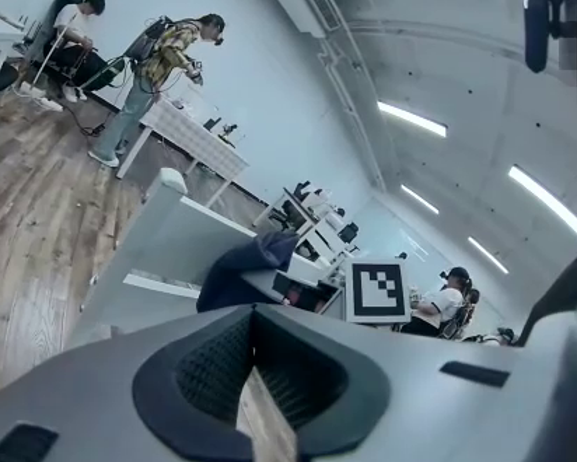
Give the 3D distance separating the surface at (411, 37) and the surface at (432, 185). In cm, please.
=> 438 centimetres
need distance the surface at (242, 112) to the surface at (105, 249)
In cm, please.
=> 293 centimetres
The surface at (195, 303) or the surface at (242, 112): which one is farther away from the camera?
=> the surface at (242, 112)
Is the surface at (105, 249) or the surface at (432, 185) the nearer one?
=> the surface at (105, 249)
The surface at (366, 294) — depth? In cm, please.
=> 20 centimetres
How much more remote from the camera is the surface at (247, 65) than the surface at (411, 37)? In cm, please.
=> 67 centimetres
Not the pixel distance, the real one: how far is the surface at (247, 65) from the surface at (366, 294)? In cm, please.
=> 347 centimetres
